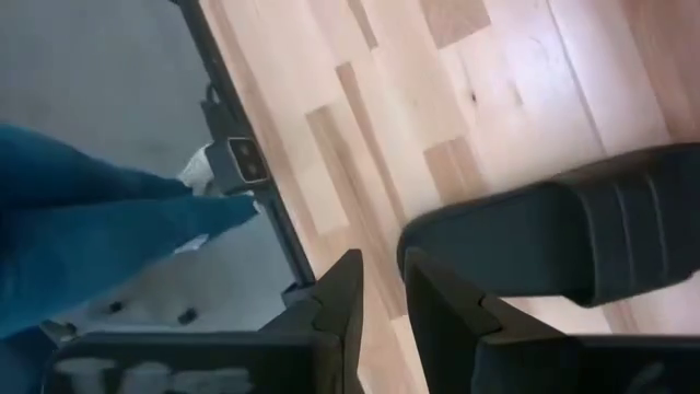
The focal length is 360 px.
In this photo, of the spot at pixel (59, 103) and the slide @ (569, 229), the more distant one is the spot at pixel (59, 103).
The estimated depth of the spot at pixel (393, 108) from the camera is 31.5 cm.
The range from the camera to the spot at pixel (60, 374) is 3.7 cm.
In the real scene, the spot at pixel (60, 374) and the slide @ (569, 229) are separated by 29.4 cm, point to point.
Measured point to point, the spot at pixel (76, 80) and the spot at pixel (171, 148) are 51.3 cm apart.
Seen from the camera, the spot at pixel (203, 273) lies at a depth of 136.3 cm.
From the camera's viewpoint, the closer of the spot at pixel (171, 148) and the spot at pixel (548, 354) is the spot at pixel (548, 354).
The camera sees the spot at pixel (76, 80) at a depth of 141.9 cm.
